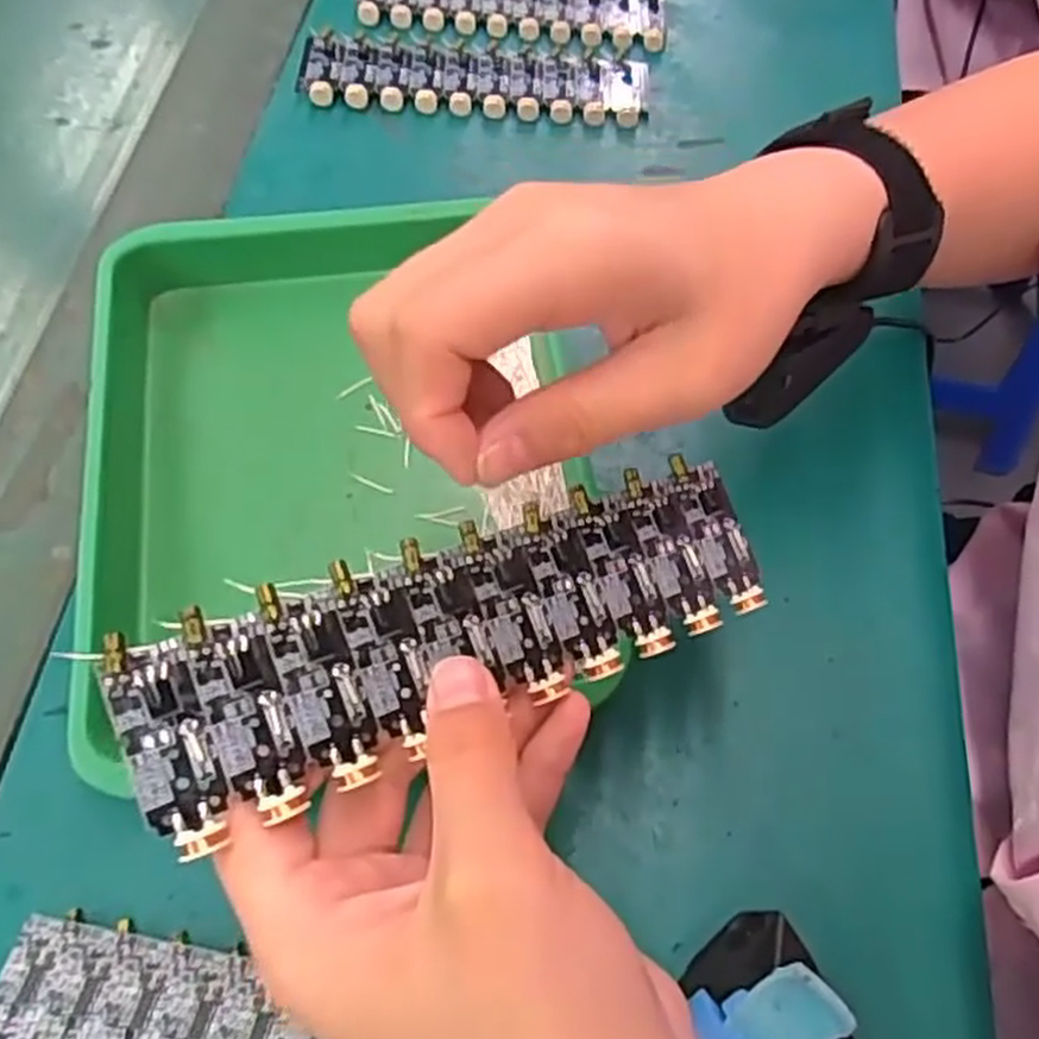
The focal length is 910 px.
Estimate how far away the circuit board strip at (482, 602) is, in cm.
21.7
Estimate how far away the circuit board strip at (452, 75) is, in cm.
43.8
